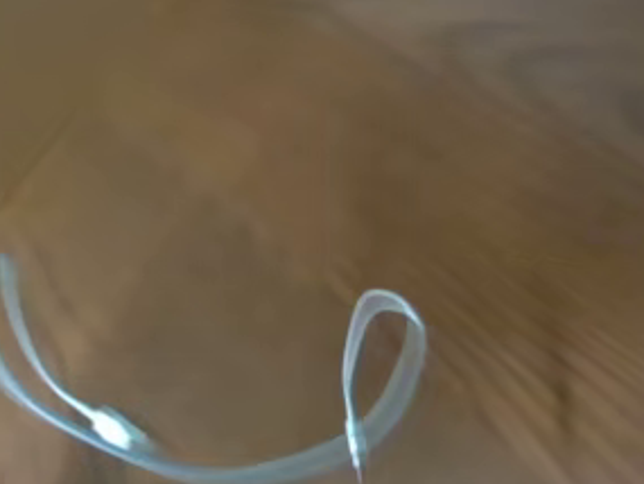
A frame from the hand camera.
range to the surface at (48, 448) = 724 mm
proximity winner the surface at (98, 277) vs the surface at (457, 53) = The surface at (457, 53)
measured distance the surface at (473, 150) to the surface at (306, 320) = 194 mm
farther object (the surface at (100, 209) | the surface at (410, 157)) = The surface at (100, 209)
